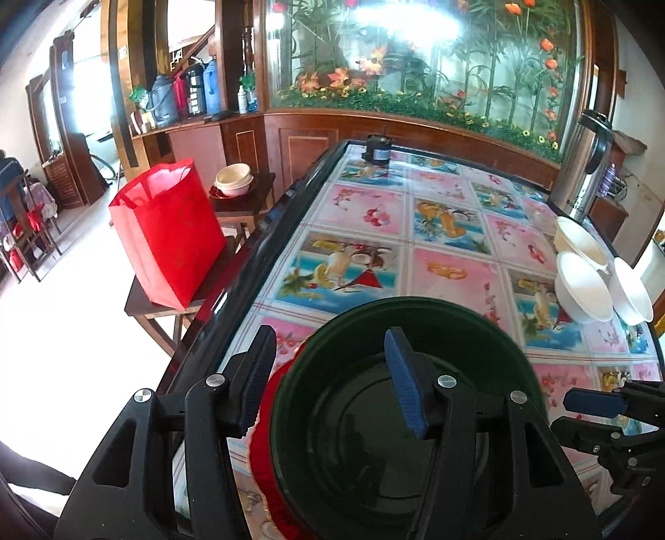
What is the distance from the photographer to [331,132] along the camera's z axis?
1192 mm

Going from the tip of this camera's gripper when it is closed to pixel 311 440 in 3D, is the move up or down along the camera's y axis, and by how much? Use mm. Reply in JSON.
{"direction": "down", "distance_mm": 78}

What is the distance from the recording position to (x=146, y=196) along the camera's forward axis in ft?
1.759

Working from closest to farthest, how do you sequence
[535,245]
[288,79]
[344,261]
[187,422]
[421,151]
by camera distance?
1. [187,422]
2. [344,261]
3. [535,245]
4. [421,151]
5. [288,79]

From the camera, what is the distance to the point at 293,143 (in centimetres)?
127.9

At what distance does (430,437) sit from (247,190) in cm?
102.8

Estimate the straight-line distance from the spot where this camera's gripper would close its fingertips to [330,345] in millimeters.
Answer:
26

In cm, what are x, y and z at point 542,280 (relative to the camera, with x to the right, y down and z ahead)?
(31.8, 1.3, 28.7)

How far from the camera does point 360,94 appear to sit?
1.064 m

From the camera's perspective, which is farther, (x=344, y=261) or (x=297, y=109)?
(x=297, y=109)

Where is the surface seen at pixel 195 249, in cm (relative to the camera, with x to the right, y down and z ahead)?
(-31.5, -5.4, 54.5)

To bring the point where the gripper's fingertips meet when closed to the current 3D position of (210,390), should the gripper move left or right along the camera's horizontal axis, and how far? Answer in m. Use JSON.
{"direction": "left", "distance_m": 0.038}

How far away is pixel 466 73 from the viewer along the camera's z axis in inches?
33.76

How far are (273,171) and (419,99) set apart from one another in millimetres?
928

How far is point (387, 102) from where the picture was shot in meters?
1.066

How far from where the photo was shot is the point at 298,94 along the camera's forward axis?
1.111m

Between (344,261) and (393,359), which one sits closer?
(393,359)

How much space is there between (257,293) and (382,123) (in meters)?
1.171

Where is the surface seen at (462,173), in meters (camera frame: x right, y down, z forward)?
(0.322, -0.239, 0.532)

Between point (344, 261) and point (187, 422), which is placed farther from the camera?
point (344, 261)

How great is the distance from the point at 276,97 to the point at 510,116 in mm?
1282

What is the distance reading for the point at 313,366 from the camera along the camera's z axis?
0.480ft

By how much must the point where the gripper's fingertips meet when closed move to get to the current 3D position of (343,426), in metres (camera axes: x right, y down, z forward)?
(0.010, 0.073, 0.026)

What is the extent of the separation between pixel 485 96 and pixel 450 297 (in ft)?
4.343

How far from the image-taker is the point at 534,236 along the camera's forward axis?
0.366 meters

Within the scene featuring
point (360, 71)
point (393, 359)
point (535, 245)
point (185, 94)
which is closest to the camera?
point (393, 359)

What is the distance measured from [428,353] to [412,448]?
76 millimetres
